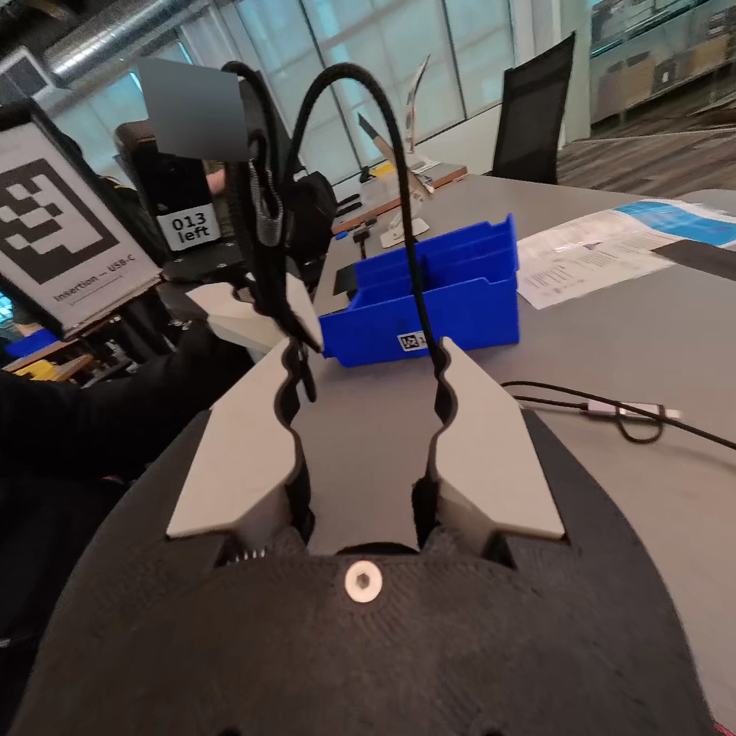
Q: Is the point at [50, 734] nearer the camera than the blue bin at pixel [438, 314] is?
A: Yes.
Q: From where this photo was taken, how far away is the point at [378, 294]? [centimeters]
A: I'd estimate 61 cm.
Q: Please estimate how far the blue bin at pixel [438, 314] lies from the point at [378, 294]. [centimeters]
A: Roughly 25 cm in a straight line.
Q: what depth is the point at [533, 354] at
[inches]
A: Looks like 14 in.
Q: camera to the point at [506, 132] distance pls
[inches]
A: 55 in, roughly.
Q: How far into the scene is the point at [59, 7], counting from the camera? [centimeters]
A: Its depth is about 301 cm.
